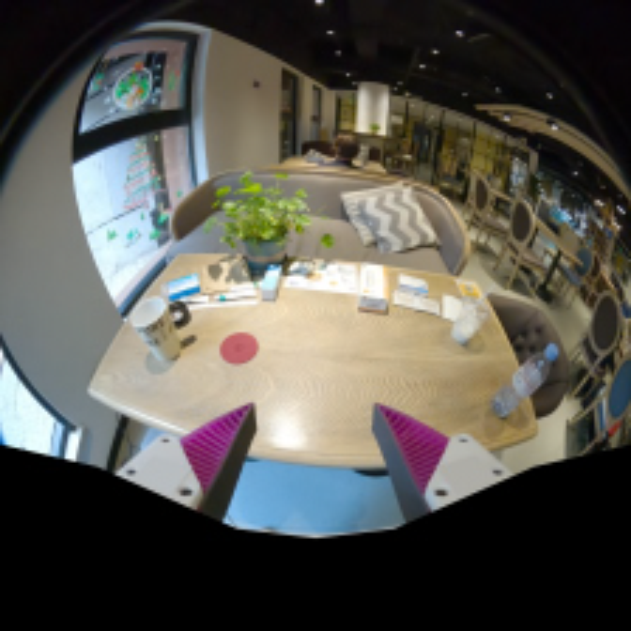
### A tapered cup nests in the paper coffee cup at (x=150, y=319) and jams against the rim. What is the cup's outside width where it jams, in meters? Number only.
0.085

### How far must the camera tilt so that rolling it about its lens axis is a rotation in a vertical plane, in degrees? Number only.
45

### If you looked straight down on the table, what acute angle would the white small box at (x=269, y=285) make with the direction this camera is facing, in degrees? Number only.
1

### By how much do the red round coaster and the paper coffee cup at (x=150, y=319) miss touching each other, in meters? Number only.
0.092

